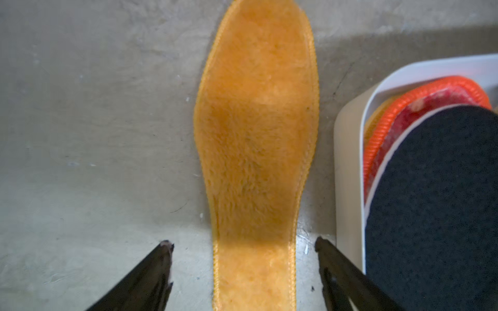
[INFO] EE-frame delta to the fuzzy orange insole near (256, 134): Right by 0.006 m / up by 0.047 m / forward by 0.043 m
